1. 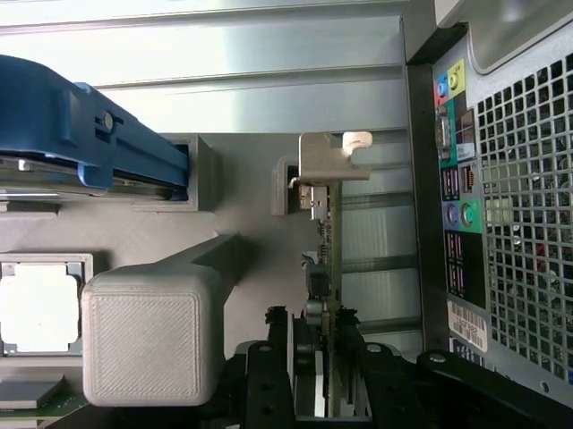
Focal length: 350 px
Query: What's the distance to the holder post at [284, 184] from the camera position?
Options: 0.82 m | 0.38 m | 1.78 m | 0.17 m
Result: 0.17 m
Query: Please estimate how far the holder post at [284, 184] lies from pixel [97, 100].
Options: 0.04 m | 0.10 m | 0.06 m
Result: 0.10 m
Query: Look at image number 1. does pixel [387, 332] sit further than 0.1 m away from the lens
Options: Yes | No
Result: Yes
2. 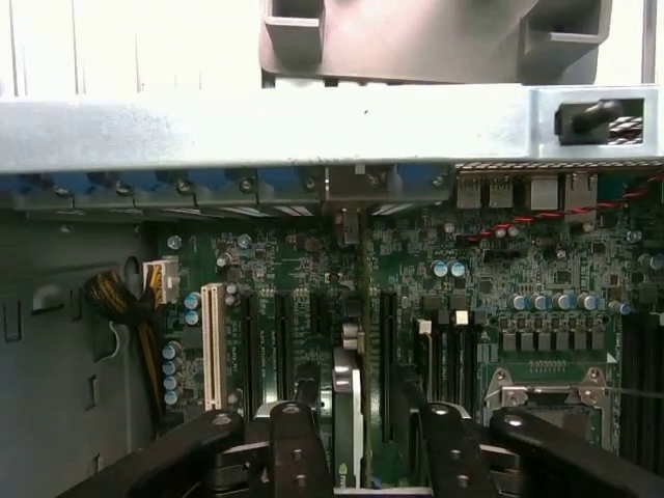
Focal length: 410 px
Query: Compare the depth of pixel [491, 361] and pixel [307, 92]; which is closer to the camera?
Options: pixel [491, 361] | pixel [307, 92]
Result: pixel [307, 92]
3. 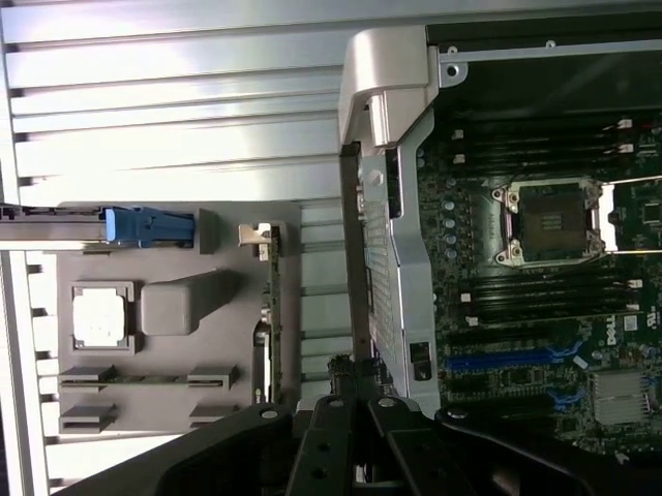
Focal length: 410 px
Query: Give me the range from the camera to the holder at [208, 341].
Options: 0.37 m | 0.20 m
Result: 0.37 m
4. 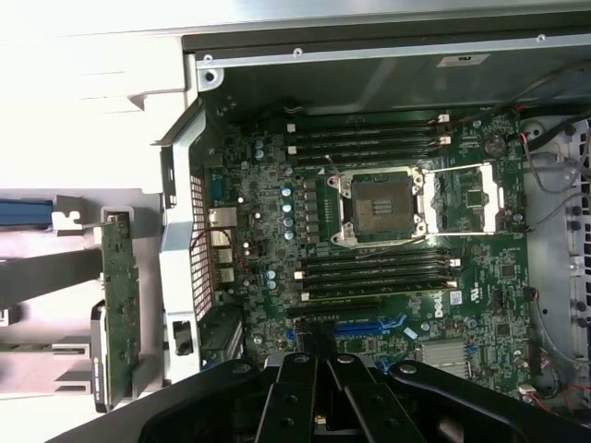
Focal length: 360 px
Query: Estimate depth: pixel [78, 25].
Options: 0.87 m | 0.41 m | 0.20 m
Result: 0.20 m
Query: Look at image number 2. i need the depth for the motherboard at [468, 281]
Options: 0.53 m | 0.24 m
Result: 0.24 m
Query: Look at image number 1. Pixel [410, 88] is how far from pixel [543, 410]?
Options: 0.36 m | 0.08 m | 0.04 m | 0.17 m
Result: 0.17 m
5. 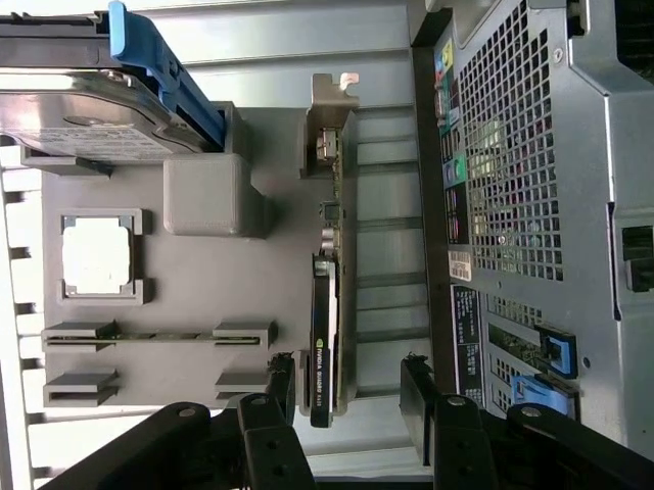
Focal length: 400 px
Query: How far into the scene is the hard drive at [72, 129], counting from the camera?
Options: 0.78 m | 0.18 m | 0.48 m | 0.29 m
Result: 0.18 m
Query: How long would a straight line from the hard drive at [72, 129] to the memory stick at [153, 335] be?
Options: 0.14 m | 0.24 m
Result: 0.14 m
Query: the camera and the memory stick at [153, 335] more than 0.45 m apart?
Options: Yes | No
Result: No
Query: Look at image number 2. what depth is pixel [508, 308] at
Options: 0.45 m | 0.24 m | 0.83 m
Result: 0.24 m
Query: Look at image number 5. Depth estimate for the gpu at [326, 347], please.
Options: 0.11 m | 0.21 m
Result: 0.21 m
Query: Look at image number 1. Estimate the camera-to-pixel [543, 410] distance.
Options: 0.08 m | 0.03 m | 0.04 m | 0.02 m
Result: 0.08 m
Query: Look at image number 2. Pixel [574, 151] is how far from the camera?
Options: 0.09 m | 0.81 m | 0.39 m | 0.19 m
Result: 0.09 m
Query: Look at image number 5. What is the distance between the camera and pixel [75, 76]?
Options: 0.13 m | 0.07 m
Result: 0.13 m
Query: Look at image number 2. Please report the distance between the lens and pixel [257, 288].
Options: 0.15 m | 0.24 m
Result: 0.24 m
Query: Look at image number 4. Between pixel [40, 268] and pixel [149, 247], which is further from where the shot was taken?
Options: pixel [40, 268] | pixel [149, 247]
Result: pixel [149, 247]
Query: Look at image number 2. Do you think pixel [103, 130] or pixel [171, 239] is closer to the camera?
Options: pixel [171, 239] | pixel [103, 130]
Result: pixel [103, 130]
